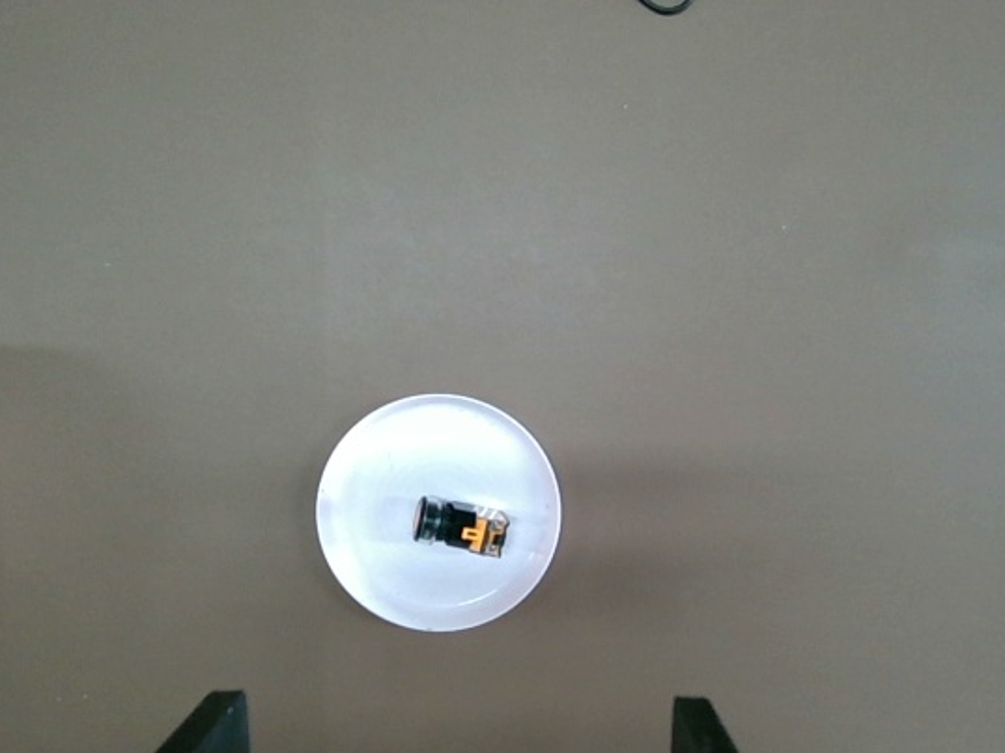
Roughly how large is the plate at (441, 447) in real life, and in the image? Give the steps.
Actual span ~ 18.6 cm
Opposite edges: (316, 512), (561, 512)
Span in the image = 561 - 316 = 245 px
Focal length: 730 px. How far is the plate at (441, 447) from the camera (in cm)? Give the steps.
Distance = focal length * actual span / span in the image = 730 * 18.6 / 245 = 55.4 cm
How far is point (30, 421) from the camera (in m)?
0.544
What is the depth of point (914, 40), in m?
0.533
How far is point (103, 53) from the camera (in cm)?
51.1
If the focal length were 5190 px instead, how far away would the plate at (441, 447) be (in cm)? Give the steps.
Distance = focal length * actual span / span in the image = 5190 * 18.6 / 245 = 394.0 cm
